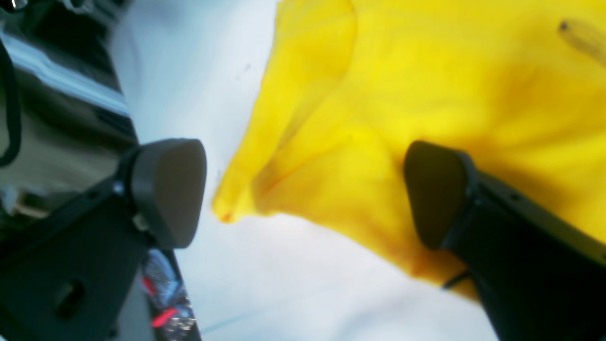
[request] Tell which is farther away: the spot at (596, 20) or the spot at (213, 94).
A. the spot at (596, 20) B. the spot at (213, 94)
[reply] B
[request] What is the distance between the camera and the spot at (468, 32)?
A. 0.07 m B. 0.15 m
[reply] B
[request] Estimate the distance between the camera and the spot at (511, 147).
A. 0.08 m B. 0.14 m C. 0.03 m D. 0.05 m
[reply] B
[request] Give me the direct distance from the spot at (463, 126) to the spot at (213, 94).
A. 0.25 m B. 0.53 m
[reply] A
